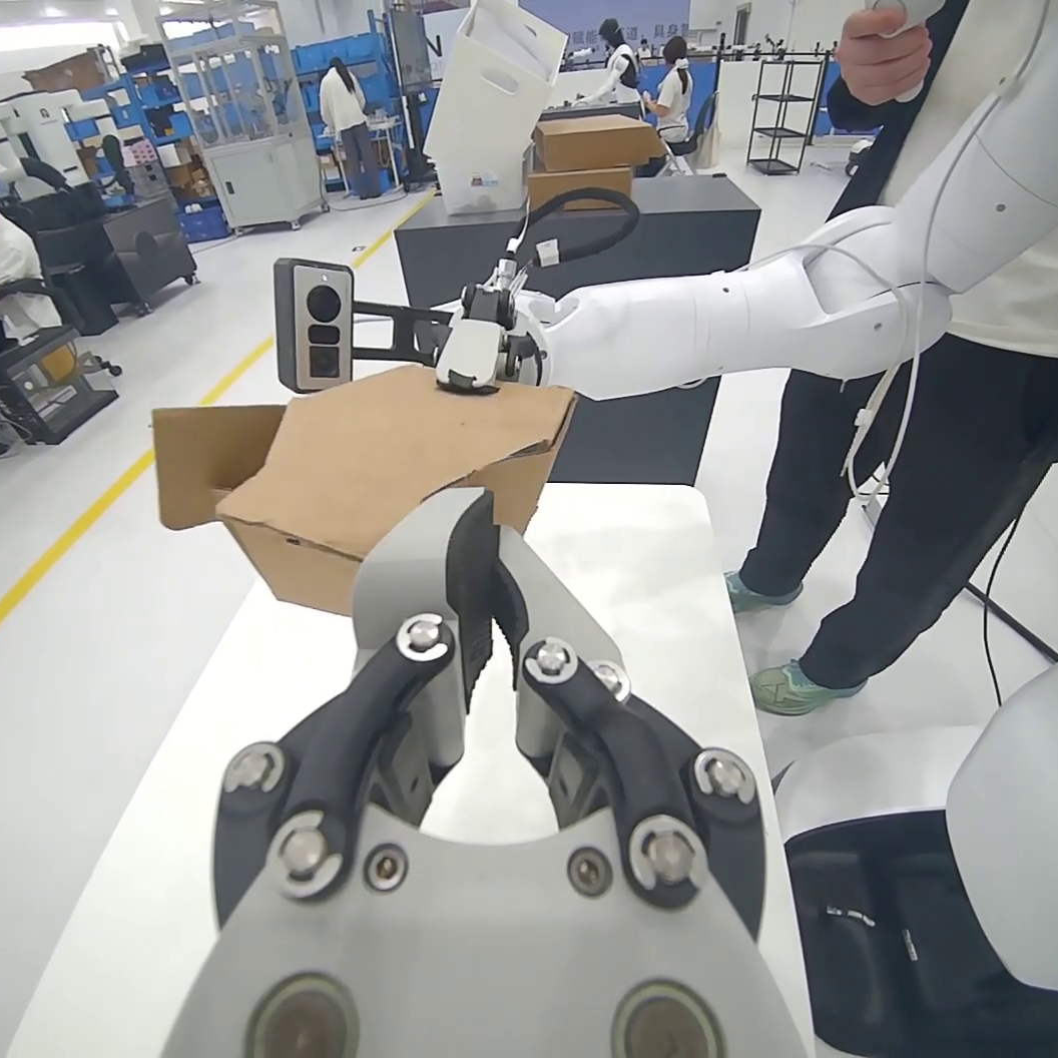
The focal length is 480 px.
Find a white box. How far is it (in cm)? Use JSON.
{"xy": [506, 60], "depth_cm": 84.4}
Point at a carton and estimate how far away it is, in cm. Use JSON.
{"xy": [608, 141], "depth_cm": 90.3}
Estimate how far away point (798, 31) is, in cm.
464.8
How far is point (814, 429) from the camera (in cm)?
80.2
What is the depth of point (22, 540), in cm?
180.4
